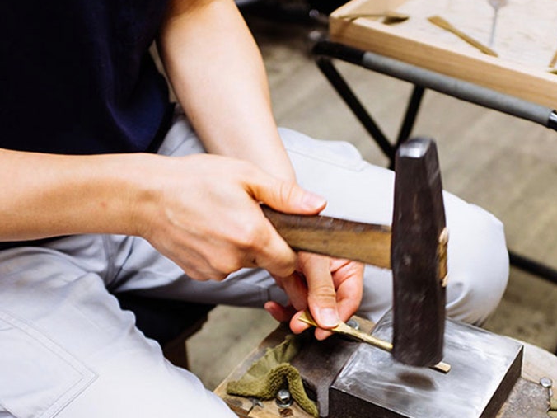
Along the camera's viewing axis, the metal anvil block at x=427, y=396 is forty-four inches out.
